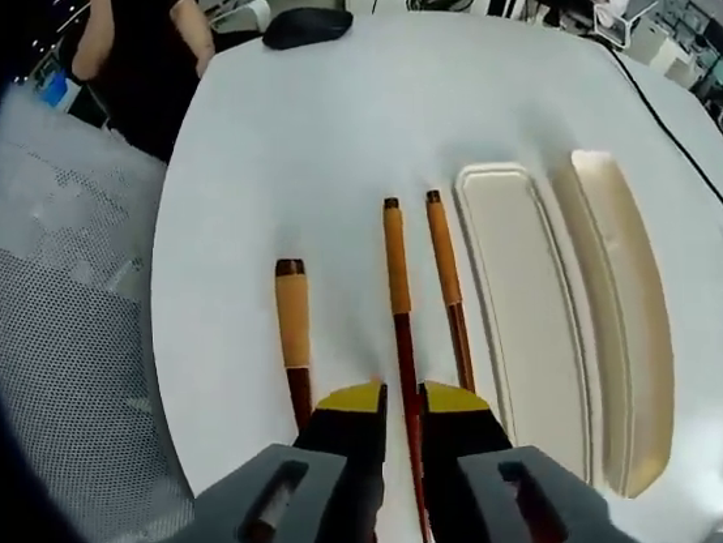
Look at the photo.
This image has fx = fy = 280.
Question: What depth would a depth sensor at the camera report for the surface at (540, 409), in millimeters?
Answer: Approx. 114 mm

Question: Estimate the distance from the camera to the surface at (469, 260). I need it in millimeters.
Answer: Approx. 141 mm

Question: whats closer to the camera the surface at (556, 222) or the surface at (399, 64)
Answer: The surface at (556, 222)

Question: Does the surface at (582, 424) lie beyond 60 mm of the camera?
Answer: Yes

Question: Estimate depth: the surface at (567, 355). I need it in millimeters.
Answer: Approx. 120 mm

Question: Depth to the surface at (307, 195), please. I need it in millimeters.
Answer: Approx. 162 mm

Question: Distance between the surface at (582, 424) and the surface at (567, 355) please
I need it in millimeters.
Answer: Approx. 50 mm

